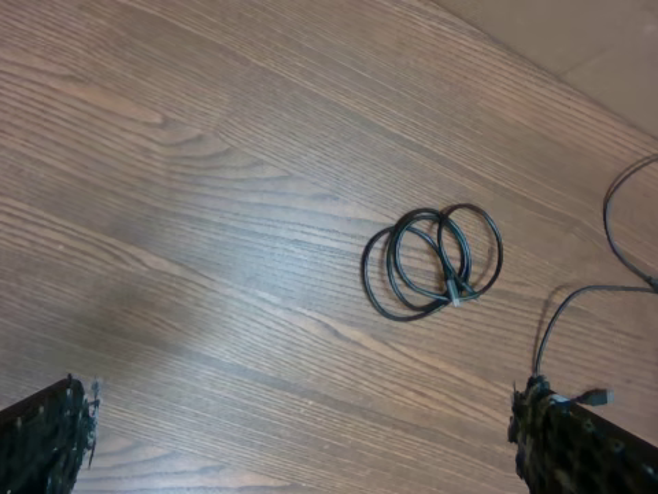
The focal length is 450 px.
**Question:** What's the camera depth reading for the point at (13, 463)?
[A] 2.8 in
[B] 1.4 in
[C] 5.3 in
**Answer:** A

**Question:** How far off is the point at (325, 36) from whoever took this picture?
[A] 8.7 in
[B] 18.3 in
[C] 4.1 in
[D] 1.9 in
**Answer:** B

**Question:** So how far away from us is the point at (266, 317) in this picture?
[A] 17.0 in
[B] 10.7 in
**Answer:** A

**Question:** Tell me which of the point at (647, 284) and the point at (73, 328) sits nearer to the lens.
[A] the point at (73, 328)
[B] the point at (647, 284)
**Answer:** A

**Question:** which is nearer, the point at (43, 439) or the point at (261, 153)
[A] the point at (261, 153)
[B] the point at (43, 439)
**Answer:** B

